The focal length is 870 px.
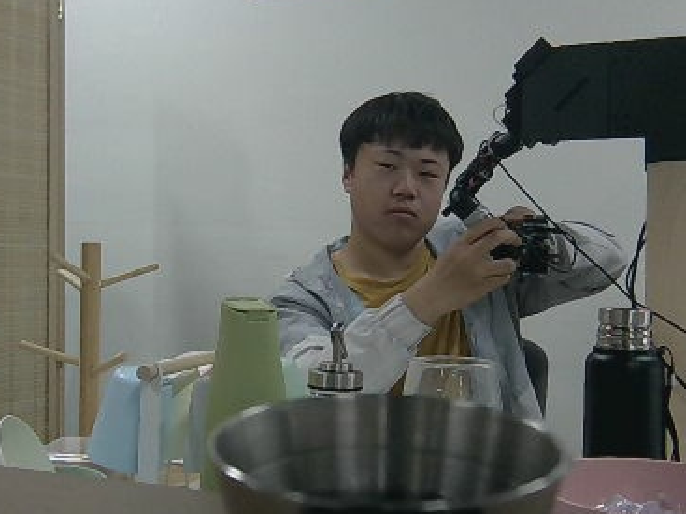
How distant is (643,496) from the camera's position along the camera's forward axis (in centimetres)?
75.0

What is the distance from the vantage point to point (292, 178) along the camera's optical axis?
261.6 centimetres

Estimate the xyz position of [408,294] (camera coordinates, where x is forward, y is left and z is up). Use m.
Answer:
(1.265, -0.095, -0.054)

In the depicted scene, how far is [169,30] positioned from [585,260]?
173.3cm

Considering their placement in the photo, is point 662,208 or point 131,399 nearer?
point 131,399

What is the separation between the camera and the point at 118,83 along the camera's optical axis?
9.100 feet

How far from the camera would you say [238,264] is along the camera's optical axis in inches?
104.64

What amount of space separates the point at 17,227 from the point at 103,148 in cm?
100.4

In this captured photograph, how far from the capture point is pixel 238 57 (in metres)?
2.664

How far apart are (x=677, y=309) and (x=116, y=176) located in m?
2.066

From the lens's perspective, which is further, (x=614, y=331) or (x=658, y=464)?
(x=614, y=331)

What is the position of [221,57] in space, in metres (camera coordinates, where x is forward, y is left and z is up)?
(2.679, 0.374, 0.615)

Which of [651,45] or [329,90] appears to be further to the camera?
[329,90]

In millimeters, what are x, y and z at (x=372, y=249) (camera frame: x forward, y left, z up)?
(1511, -51, 13)

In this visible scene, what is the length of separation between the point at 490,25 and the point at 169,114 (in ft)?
3.317

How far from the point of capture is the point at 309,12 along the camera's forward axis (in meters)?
2.604

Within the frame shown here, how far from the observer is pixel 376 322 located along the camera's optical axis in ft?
4.155

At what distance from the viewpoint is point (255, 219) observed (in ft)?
8.679

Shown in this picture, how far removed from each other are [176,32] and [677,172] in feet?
6.497

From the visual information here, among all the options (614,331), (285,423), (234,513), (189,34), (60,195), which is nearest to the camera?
(234,513)

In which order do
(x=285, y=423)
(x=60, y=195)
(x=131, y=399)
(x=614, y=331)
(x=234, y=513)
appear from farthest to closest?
(x=60, y=195) > (x=614, y=331) > (x=131, y=399) > (x=285, y=423) > (x=234, y=513)

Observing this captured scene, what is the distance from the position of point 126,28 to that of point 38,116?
99.2cm

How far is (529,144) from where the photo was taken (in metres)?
1.159
